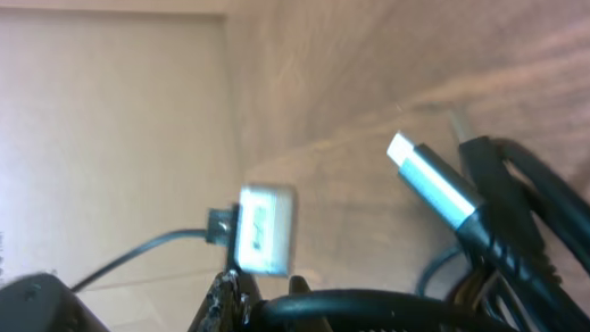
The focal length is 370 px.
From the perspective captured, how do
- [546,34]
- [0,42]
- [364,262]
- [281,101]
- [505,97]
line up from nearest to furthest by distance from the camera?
[546,34]
[505,97]
[364,262]
[281,101]
[0,42]

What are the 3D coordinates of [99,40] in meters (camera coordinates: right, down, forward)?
(-0.463, -0.298, 0.836)

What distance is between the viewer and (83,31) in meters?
0.826

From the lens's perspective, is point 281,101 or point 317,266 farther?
point 281,101

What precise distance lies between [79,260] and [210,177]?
34.5 centimetres

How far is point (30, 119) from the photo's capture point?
77.7 cm

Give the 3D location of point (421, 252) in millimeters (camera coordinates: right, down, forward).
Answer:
(85, 59, 254)

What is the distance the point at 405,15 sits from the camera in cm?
23.7

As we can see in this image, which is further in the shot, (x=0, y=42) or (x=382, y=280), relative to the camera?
(x=0, y=42)

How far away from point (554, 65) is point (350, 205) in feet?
0.696

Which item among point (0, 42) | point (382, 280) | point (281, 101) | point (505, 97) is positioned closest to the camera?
point (505, 97)

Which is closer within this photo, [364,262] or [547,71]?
[547,71]

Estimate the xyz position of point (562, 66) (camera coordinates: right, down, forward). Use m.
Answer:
(0.107, -0.040, 0.152)

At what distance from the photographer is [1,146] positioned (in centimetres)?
75.6

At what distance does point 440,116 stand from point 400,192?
0.068 meters

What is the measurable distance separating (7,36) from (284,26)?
71.3 centimetres

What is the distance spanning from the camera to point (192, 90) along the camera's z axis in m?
0.902

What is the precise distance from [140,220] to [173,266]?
0.440ft

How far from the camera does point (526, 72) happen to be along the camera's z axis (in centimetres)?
16.6

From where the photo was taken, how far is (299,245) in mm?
502

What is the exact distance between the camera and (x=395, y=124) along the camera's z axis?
26.5cm

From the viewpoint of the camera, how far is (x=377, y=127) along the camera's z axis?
0.286 m

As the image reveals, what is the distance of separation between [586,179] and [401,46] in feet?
0.440
